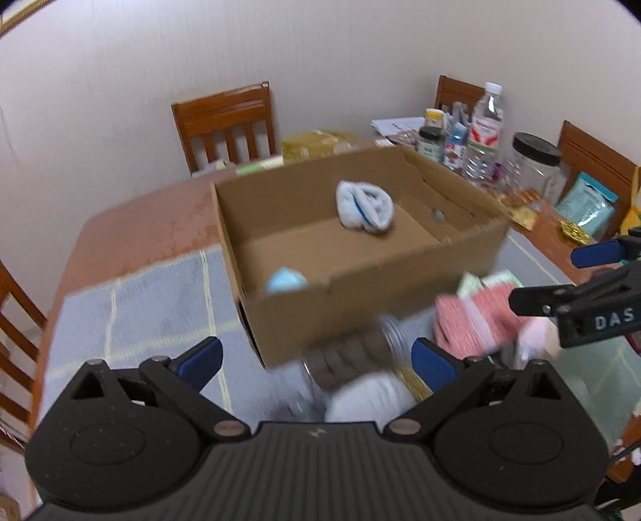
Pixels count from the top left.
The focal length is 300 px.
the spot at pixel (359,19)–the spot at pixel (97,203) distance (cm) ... 140.3
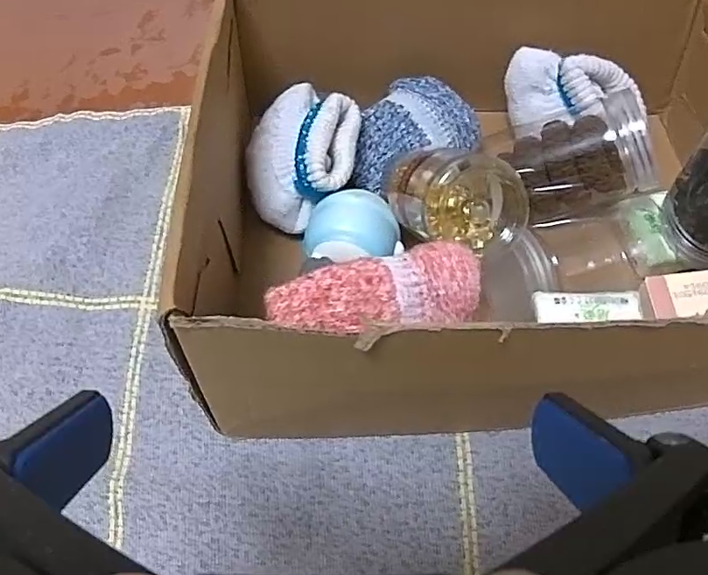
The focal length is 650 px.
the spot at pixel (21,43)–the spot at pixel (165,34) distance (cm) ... 13.4
